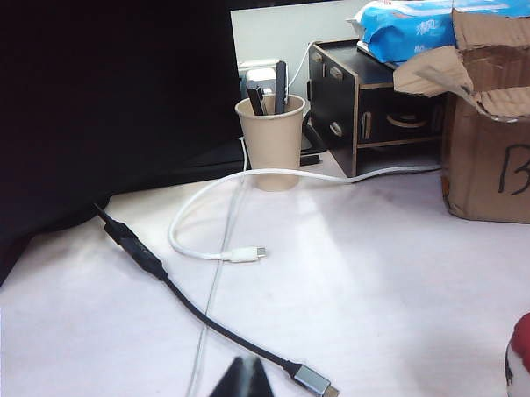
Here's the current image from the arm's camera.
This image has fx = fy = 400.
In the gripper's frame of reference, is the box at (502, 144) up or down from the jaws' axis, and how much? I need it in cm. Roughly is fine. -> down: 4 cm
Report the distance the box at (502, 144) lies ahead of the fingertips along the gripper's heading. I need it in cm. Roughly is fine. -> 26 cm
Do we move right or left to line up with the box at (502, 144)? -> right
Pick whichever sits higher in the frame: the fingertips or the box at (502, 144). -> the box at (502, 144)
